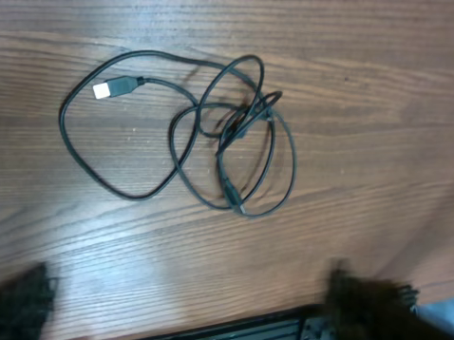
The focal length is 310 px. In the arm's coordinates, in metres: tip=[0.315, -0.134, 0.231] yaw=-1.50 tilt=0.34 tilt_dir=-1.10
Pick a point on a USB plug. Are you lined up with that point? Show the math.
USB plug: pixel (120, 85)
Spot straight below the gripper: (119, 131)
Error right in the image ~ 0.002 m
Error up in the image ~ 0.045 m
Image right, in the arm's axes = (cos(yaw), sin(yaw)) = (cos(-1.50), sin(-1.50)) = (0.071, -0.997)
Image up, in the arm's axes = (-sin(yaw), cos(yaw)) = (0.997, 0.071)
Move = error right * image right + error up * image up = 0.002 * (0.071, -0.997) + 0.045 * (0.997, 0.071) = (0.045, 0.001) m
New position = tip + move = (0.315, -0.134) + (0.045, 0.001) = (0.360, -0.133) m
Length of the move = sqrt(0.045**2 + 0.001**2) = 0.045 m
Lined up (within 0.02 m)? 0.045 >= 0.02, so no
